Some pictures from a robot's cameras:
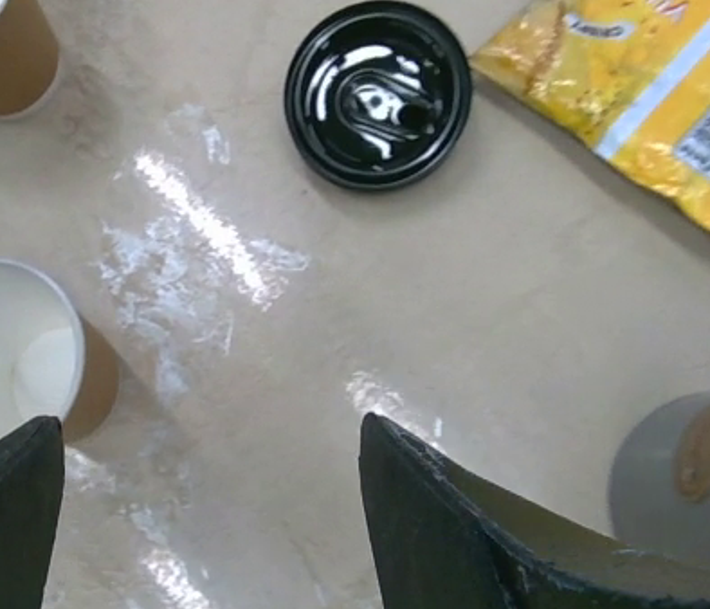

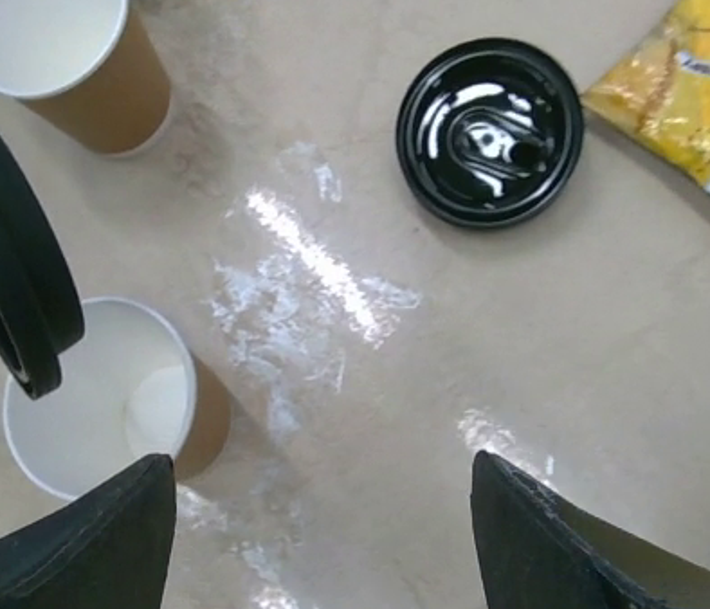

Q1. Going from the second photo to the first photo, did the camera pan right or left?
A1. right

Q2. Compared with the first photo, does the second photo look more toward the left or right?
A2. left

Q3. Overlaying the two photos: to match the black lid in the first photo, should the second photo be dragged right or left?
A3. left

